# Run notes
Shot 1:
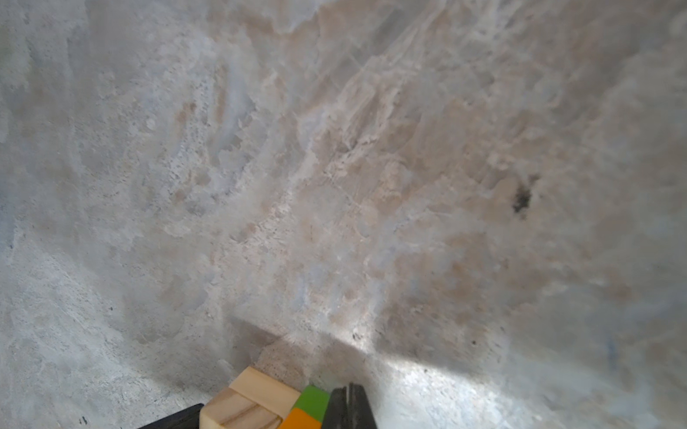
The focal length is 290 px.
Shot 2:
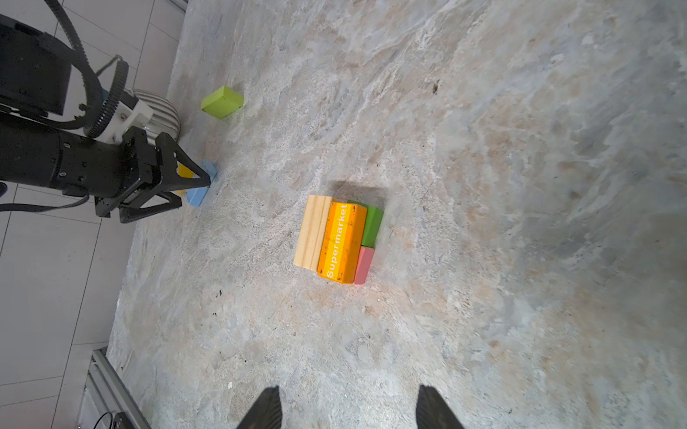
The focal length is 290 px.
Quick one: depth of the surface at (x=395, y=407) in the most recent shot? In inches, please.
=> approximately 8 inches
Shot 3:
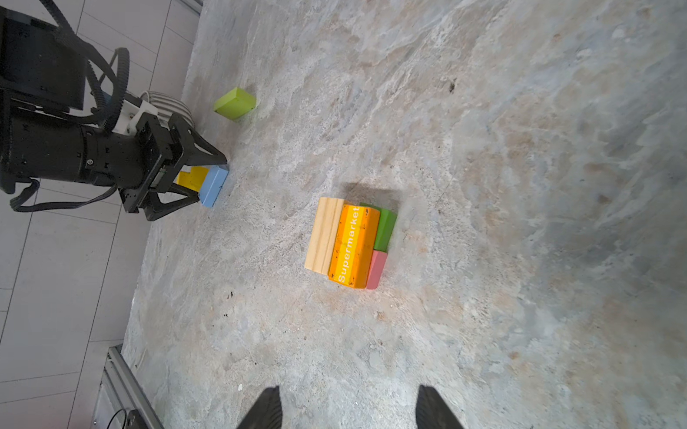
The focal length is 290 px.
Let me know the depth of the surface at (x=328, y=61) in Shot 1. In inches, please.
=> approximately 4 inches
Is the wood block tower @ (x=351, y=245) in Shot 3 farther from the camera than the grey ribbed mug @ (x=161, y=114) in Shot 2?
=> no
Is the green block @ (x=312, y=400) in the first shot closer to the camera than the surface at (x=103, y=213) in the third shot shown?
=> yes
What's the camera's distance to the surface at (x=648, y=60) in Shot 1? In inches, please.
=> approximately 3 inches
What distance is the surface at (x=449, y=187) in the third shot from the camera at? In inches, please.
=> approximately 8 inches
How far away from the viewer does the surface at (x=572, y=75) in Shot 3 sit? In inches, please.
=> approximately 7 inches
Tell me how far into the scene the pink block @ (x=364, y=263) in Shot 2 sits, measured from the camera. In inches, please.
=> approximately 9 inches
